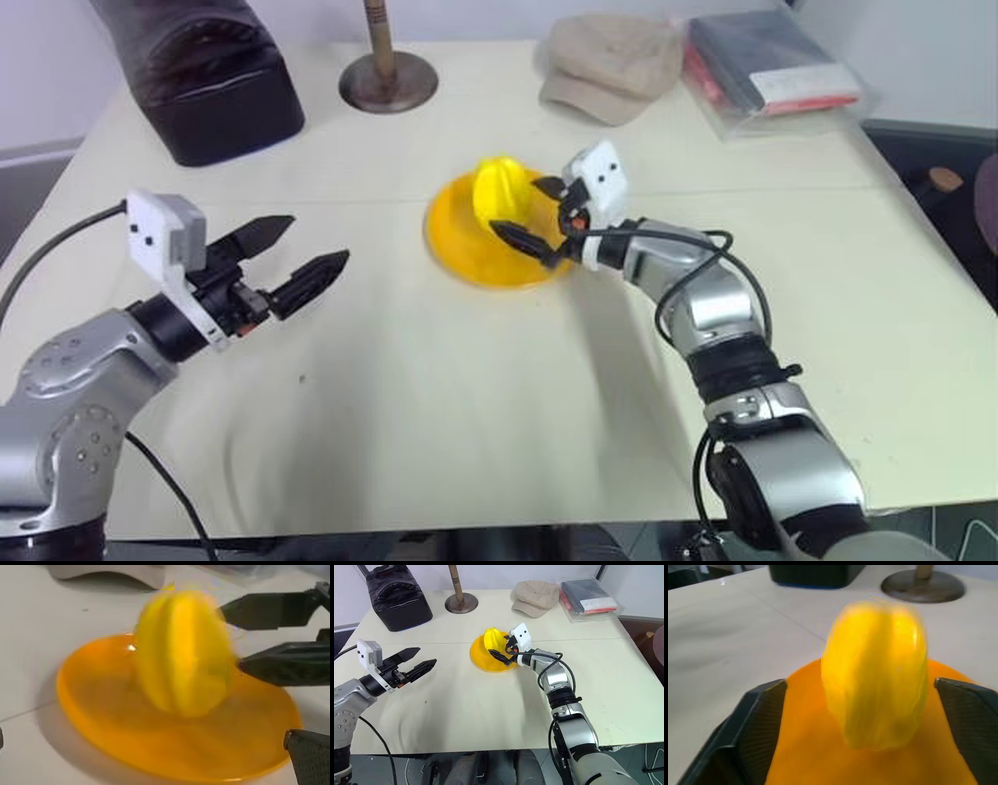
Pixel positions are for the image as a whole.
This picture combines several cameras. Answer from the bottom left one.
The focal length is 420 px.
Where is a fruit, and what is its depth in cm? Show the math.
Pixel: (182, 654)
Edge pixels: (186, 591), (186, 717)
Apparent span = 717 - 591 = 126 px
Real span ≈ 8.3 cm
Depth = focal length · real span / apparent span = 420 · 8.3 / 126 = 27.7 cm
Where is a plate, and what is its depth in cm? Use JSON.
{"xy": [118, 726], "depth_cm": 30.7}
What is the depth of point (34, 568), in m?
0.559
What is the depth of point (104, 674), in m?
0.359
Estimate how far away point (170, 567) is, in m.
0.646
